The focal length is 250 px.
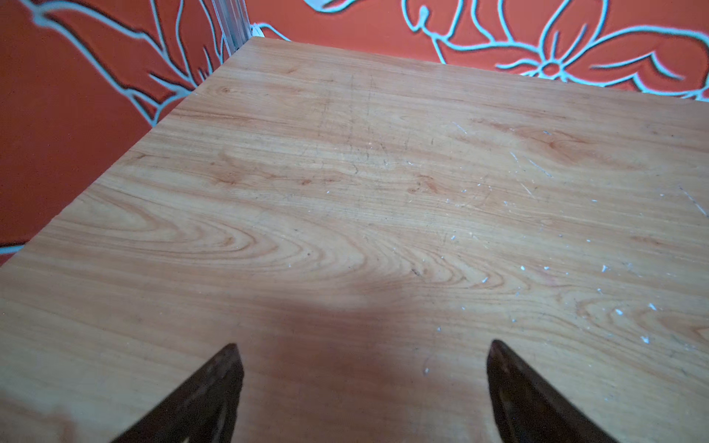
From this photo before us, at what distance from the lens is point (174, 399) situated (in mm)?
66

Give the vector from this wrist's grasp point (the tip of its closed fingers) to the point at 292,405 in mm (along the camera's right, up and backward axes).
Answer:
(-36, -47, -41)

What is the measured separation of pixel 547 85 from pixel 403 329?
39.7 cm

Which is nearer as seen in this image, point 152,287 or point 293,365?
point 293,365

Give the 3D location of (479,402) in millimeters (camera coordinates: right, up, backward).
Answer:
(67, -100, -140)

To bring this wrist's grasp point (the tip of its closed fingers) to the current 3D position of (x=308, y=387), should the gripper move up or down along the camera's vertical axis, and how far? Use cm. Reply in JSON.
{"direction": "down", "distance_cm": 4.1}

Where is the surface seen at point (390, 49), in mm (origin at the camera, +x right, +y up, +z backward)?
(50, 251, -409)

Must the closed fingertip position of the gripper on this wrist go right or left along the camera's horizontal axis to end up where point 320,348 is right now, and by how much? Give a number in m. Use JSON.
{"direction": "left", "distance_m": 0.023}

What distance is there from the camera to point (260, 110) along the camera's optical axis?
291mm

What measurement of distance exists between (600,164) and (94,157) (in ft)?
1.736

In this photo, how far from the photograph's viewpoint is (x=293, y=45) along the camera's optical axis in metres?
0.394

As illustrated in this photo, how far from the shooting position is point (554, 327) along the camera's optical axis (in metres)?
0.164

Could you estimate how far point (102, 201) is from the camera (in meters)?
0.207

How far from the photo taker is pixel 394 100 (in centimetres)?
31.7

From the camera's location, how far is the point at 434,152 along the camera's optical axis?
10.30 inches

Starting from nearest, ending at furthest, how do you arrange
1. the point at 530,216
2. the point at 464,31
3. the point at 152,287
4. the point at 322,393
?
the point at 322,393 < the point at 152,287 < the point at 530,216 < the point at 464,31

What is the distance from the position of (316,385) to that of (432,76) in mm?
373

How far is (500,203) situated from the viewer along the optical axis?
225mm

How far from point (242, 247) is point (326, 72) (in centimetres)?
27.0

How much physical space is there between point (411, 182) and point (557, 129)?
206 mm

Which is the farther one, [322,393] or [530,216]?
[530,216]

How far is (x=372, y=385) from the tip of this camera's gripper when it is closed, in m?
0.064

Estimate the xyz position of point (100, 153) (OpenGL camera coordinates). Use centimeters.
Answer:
(-27.3, 5.9, -26.1)

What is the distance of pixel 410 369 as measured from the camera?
0.147 metres

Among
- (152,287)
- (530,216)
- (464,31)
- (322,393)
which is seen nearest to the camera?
(322,393)

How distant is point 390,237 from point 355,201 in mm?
45
